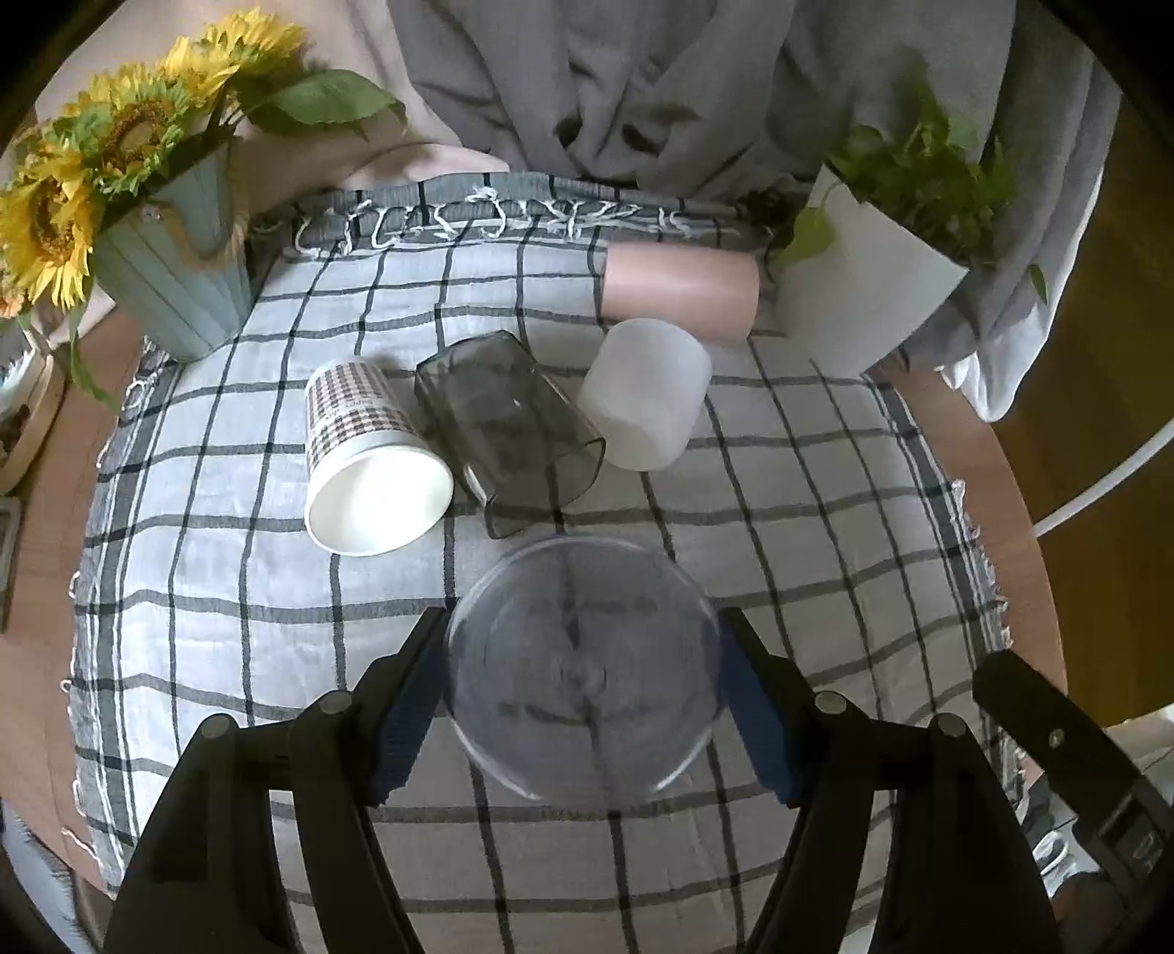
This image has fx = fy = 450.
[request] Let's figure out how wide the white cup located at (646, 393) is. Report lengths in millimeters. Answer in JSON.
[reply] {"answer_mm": 62}
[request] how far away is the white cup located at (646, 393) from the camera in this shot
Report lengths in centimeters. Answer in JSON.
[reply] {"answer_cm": 21.7}
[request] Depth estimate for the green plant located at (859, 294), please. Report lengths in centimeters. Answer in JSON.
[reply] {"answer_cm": 25.9}
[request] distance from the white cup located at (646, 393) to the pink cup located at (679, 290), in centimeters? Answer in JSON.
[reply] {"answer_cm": 11.1}
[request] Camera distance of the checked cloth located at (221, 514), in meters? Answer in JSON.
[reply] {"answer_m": 0.208}
